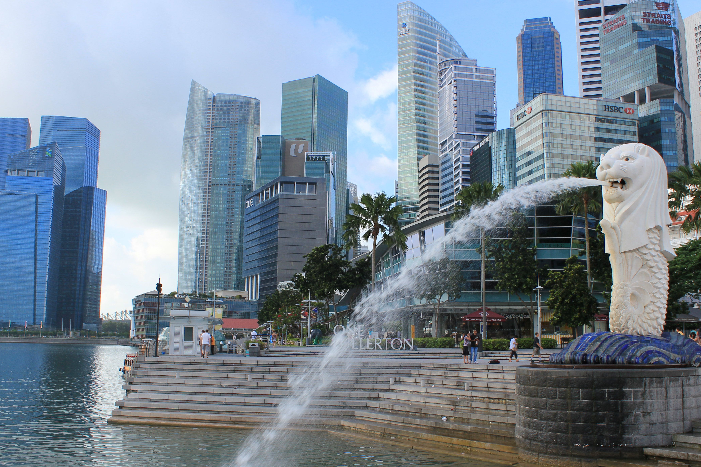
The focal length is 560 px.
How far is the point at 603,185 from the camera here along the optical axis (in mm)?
16215

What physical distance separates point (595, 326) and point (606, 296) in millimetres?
11655

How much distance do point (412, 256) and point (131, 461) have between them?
45.5 m

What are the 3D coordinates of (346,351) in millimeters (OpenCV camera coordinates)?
(-199, 6584, 31320)

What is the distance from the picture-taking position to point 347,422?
18353 mm

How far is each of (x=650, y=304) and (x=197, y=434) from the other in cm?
1409

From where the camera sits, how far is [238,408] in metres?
20.1

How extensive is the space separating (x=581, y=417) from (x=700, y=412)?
313cm

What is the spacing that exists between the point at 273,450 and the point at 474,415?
229 inches

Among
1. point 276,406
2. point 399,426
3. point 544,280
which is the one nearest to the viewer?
point 399,426

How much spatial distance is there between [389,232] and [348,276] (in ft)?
23.3

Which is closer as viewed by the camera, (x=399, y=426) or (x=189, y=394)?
(x=399, y=426)

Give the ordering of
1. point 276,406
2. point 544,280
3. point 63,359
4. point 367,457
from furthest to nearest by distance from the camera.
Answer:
point 63,359
point 544,280
point 276,406
point 367,457

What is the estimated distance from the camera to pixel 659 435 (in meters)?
12.1

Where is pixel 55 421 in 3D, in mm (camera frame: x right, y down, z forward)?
(-11106, 7114, 21563)

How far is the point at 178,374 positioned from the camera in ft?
74.4

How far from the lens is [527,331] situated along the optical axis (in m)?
53.1

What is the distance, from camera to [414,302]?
53.8 m

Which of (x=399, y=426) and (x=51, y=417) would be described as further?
(x=51, y=417)

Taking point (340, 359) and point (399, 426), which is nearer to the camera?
point (399, 426)

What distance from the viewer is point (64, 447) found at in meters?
16.5

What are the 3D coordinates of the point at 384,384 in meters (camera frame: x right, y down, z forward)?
(1.29, 5.68, 20.90)

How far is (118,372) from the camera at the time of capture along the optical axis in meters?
55.6
